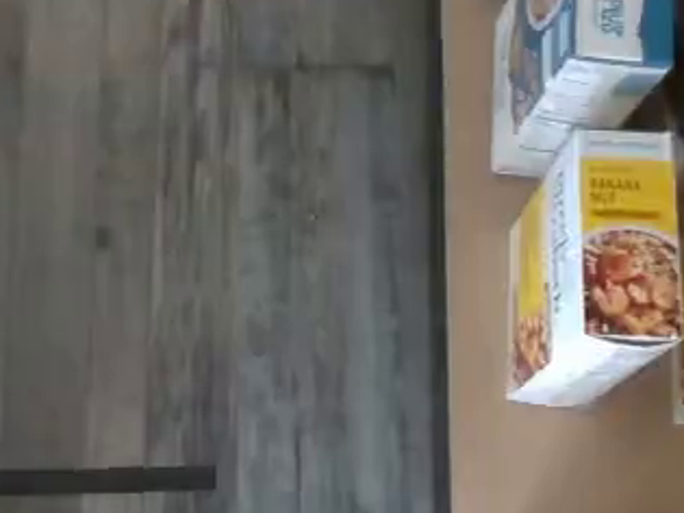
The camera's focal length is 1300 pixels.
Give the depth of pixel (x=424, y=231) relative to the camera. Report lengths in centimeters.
107.6 cm.
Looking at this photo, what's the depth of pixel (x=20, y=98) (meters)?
1.087 m.
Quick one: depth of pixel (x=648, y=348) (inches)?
31.0 in.
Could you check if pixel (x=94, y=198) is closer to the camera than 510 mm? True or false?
False.
